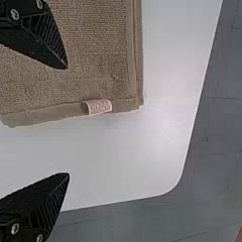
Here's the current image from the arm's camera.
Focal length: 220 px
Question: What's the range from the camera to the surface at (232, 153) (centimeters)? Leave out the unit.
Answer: 161.8

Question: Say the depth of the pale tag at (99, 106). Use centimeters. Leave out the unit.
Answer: 26.6

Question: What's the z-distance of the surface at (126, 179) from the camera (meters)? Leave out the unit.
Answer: 0.343

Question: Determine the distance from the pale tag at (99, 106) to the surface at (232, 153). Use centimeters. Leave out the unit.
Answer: 164.8

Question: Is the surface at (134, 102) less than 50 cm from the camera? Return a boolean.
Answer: True

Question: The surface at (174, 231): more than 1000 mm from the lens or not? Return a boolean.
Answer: True

